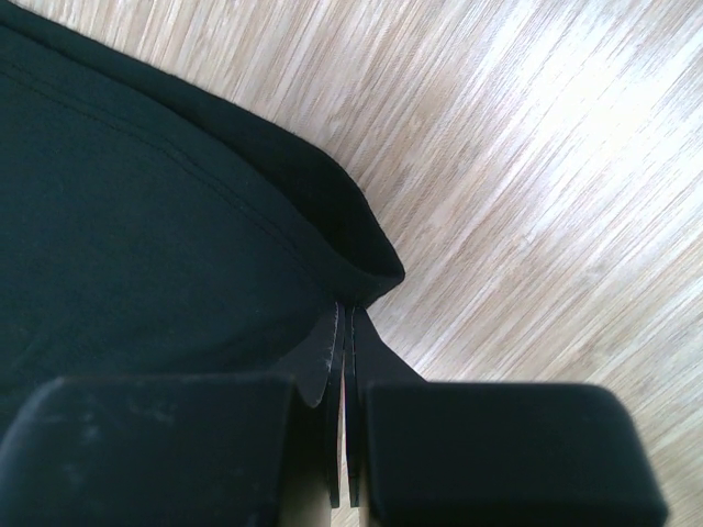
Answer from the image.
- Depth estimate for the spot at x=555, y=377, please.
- It's roughly 19.2 cm from the lens.
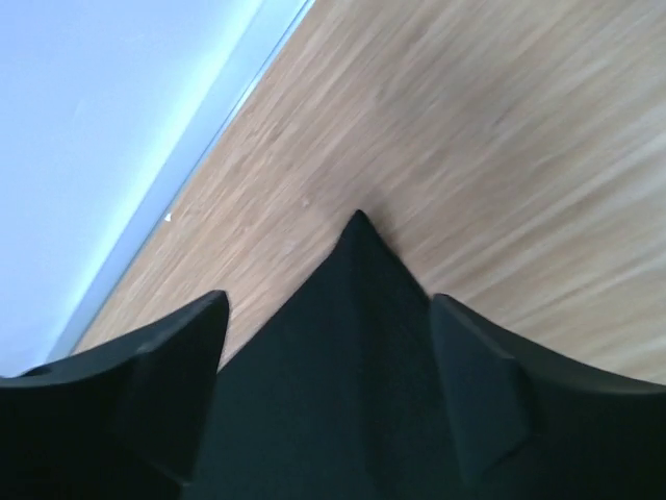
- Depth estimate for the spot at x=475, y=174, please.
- It's roughly 18.1 cm from the lens.
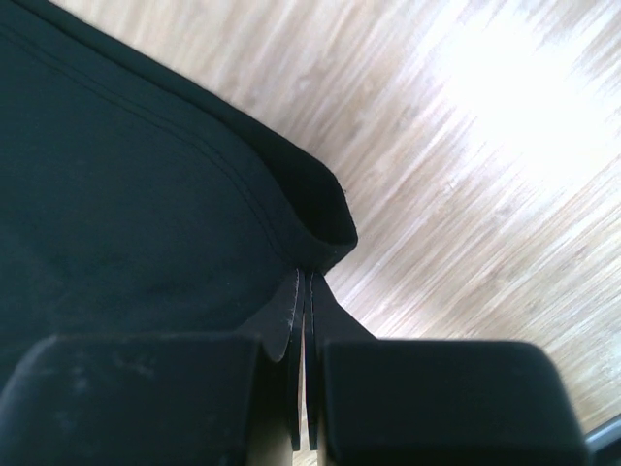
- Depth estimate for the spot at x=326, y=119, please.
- It's roughly 19.3 cm from the lens.
